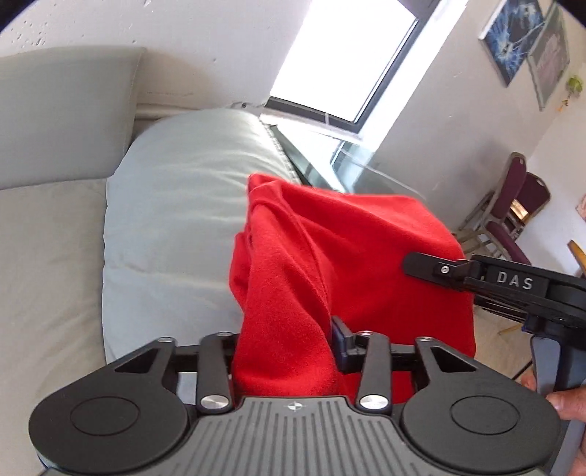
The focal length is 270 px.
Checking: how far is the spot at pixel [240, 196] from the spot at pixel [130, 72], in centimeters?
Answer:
36.5 centimeters
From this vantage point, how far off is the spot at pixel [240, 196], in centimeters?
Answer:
Close to 28.7 centimeters.
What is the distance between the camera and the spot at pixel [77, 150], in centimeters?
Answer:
Depth: 34.1 centimeters.
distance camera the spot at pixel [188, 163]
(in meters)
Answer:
Around 0.311 meters.
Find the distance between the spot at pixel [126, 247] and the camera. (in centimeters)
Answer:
About 24.5 centimeters from the camera.
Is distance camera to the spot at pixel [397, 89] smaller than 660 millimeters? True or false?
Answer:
False.
